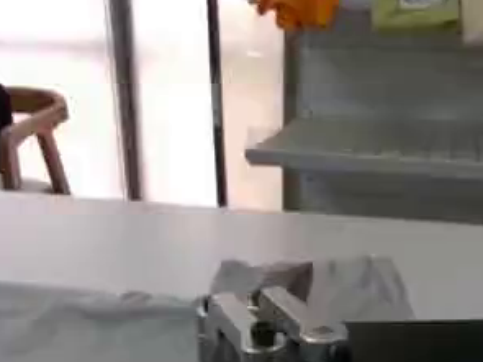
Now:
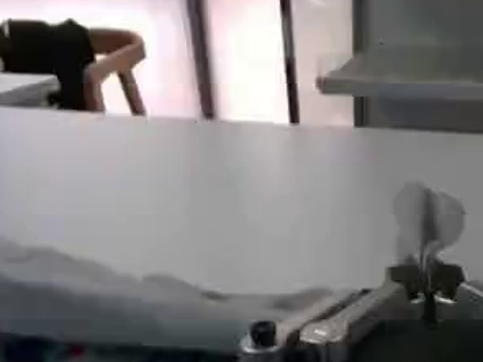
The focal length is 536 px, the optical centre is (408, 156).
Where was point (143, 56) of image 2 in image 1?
[65, 118]
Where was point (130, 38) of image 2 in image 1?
[51, 99]
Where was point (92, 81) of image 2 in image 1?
[8, 145]
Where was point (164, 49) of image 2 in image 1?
[88, 111]
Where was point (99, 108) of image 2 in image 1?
[15, 179]
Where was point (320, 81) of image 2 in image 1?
[248, 152]
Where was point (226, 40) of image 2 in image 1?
[155, 103]
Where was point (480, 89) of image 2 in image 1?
[403, 163]
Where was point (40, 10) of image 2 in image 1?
out of view
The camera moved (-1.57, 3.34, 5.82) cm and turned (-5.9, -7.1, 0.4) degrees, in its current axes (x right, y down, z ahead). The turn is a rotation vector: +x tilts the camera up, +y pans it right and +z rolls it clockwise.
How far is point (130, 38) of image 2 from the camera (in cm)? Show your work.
Same point in image 1: (51, 99)
Lens distortion: too large to triangulate
Estimated depth ~ 181.7 cm
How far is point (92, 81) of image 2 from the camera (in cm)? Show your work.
Same point in image 1: (8, 145)
Lens distortion: too large to triangulate
Estimated depth ~ 145.7 cm
